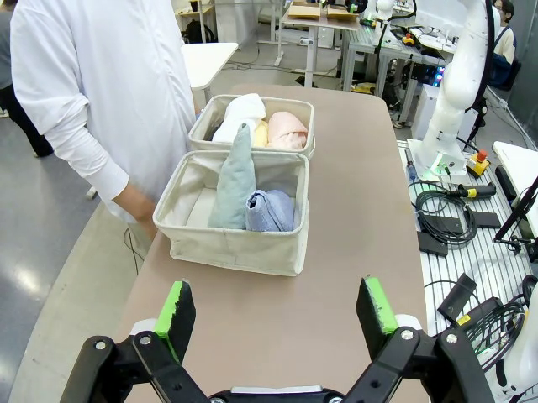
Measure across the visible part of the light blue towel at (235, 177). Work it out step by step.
Actual size ≈ 7.0 cm
Endpoints: (220, 174), (255, 182)
Size in pixels = √((255 - 220)² + (182 - 174)²) = 36 px
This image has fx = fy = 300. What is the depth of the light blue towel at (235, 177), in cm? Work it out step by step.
Distance = focal length × actual size / size in pixels = 300 × 7.0 / 36 = 58.3 cm
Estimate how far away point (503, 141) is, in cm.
253.9
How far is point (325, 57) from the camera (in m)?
3.411
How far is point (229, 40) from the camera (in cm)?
387.1
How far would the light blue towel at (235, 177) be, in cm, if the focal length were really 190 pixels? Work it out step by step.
Distance = focal length × actual size / size in pixels = 190 × 7.0 / 36 = 36.9 cm
